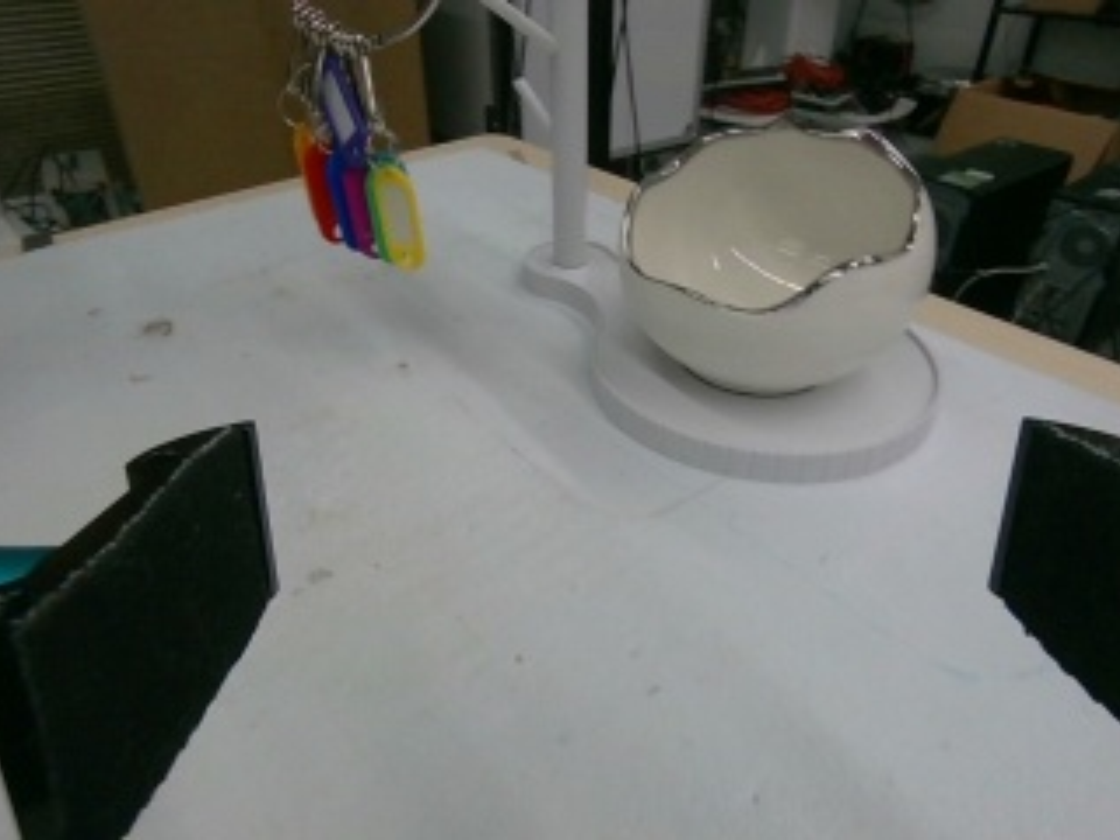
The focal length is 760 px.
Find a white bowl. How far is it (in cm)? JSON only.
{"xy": [778, 225], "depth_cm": 37.2}
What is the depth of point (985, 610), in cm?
25.7
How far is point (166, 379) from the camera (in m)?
0.394
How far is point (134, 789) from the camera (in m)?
0.063
